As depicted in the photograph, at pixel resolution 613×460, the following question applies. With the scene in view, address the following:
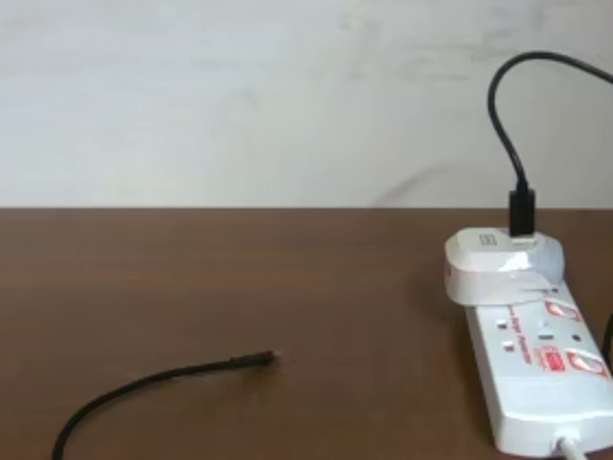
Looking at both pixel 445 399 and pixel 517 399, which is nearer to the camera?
pixel 517 399

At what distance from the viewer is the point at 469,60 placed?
1.856 feet

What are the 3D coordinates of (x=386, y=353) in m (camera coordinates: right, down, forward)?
(0.048, 0.075, 0.422)

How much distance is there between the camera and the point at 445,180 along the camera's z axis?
23.92 inches

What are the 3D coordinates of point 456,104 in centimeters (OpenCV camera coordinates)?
(12.2, -10.1, 58.0)

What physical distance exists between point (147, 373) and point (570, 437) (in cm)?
23.5

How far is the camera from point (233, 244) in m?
0.566

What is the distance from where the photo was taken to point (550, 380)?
35.2 centimetres

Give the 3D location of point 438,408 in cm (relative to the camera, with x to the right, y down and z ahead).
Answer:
(7.1, 9.6, 37.3)

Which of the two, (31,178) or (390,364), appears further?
(31,178)

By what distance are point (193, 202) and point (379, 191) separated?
16.5 cm

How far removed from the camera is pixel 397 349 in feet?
1.399

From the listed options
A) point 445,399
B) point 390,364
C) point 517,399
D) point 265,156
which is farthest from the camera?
point 265,156

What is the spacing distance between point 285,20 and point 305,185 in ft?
0.446

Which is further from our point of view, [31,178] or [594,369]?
[31,178]

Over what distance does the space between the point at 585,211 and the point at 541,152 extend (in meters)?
0.065

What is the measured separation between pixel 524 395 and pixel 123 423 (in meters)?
0.208

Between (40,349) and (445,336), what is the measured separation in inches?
9.88

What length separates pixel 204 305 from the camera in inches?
18.96

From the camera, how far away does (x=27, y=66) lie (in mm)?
598

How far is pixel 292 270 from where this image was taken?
52.4 centimetres

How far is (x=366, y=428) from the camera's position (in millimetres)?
362

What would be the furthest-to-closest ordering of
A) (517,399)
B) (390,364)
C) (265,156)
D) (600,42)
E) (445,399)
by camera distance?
(265,156), (600,42), (390,364), (445,399), (517,399)
